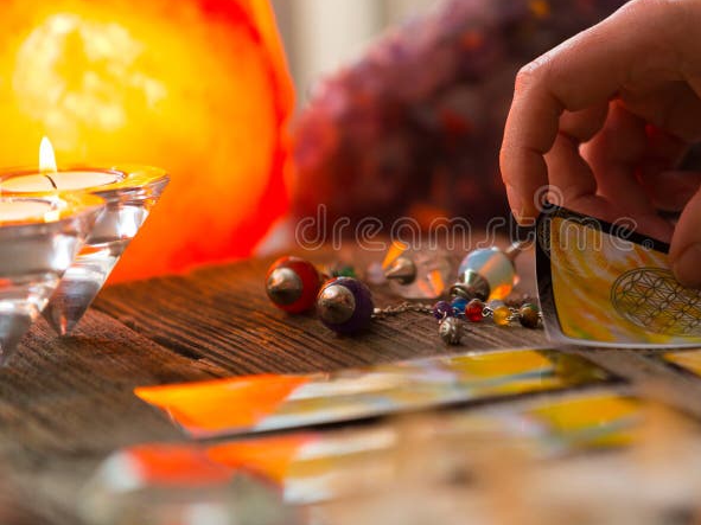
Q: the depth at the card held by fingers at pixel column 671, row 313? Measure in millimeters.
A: The range from the camera to the card held by fingers at pixel column 671, row 313 is 417 millimeters.
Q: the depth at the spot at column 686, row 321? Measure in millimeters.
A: The range from the camera to the spot at column 686, row 321 is 414 millimeters.
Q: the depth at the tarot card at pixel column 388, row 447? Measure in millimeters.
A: The range from the camera to the tarot card at pixel column 388, row 447 is 341 millimeters.
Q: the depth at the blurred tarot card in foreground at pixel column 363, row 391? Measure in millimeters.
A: The range from the camera to the blurred tarot card in foreground at pixel column 363, row 391 is 373 millimeters.
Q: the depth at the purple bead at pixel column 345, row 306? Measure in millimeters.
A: The range from the camera to the purple bead at pixel column 345, row 306 is 423 millimeters.
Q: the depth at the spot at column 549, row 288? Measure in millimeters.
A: The range from the camera to the spot at column 549, row 288 is 416 millimeters.
